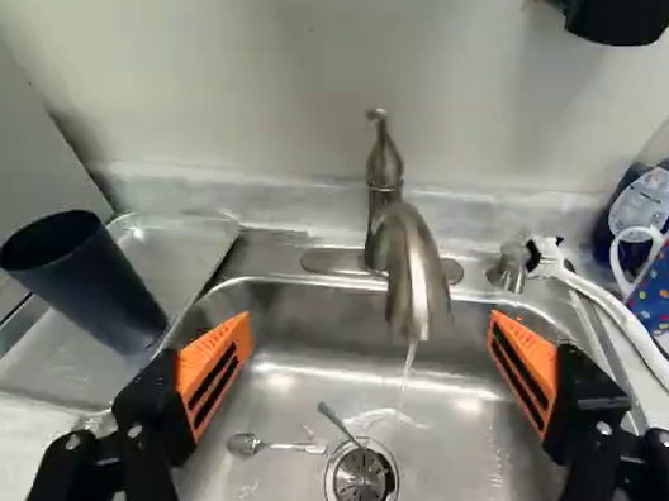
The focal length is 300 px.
Query: What does the dark cup @ (82, 281) measure across in centimeters? Just the number.
Result: 8.5
Query: Can you see whether the dark cup @ (82, 281) or the sink @ (475, 443) is farther from the camera?
Result: sink
Query: Compare the depth of the tray @ (191, 253) and the faucet @ (417, 270). Which is farther?
Result: tray
